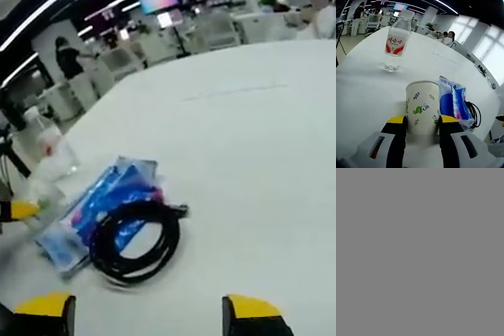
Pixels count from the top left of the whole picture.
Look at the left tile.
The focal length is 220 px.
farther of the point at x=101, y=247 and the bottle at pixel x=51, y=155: bottle at pixel x=51, y=155
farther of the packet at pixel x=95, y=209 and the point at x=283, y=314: packet at pixel x=95, y=209
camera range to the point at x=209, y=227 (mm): 250
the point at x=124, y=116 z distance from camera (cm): 64.9
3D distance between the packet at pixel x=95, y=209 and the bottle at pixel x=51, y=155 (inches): 9.4
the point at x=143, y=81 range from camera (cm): 93.6
